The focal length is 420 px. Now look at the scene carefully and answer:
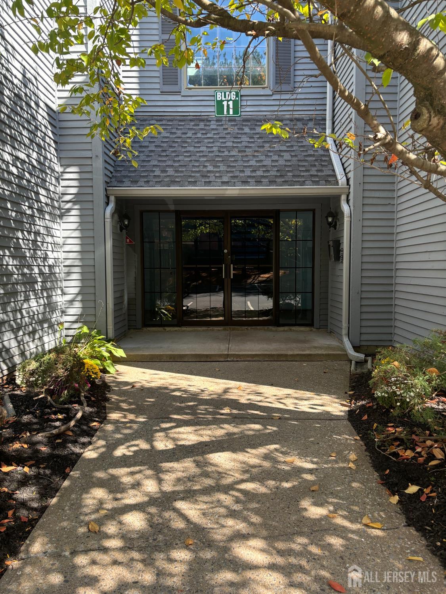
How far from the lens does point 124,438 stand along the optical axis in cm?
348

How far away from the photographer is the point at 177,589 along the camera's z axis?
1.90m

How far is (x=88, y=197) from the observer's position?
6.21 meters

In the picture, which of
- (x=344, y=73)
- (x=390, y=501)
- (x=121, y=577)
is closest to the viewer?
(x=121, y=577)

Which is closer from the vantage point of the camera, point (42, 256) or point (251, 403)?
point (251, 403)

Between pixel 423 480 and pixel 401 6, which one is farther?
pixel 401 6

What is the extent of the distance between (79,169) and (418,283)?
4.92m

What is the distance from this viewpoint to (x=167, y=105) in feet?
24.4

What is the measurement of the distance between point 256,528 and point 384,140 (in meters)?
2.29

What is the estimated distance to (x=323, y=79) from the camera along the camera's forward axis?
7.23 m

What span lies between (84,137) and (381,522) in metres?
5.95

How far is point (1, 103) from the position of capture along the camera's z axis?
4531 mm

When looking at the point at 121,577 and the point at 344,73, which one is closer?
the point at 121,577

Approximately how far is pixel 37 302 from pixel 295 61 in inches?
236

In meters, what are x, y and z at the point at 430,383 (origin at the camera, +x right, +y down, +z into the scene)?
(1.73, 0.72, 3.49)

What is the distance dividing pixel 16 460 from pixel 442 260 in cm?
439

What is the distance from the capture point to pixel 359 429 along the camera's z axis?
3.59m

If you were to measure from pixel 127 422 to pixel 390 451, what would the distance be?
223 centimetres

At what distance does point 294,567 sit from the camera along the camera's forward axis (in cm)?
201

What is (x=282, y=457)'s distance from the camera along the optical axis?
3.16m

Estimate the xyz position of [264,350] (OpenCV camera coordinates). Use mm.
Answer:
(594, 765, 6051)

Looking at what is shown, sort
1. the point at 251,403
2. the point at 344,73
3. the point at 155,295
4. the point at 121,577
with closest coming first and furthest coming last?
the point at 121,577 < the point at 251,403 < the point at 344,73 < the point at 155,295

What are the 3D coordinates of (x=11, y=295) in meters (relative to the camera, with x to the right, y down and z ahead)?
(-2.37, -0.02, 4.71)
